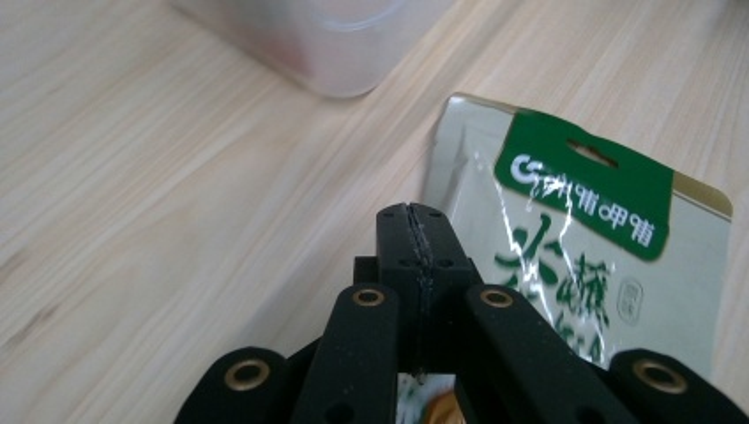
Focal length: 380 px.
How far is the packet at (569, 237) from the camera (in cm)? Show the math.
Physical span ≈ 12.4 cm
Edge pixels: (429, 176), (718, 303)
Apparent span = sqrt((718 - 429)^2 + (303 - 176)^2) = 316 px
Distance from the camera = focal length * physical span / apparent span = 380 * 12.4 / 316 = 14.9 cm
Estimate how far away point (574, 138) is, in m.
0.166
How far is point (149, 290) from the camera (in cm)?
14.3
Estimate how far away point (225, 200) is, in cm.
16.0
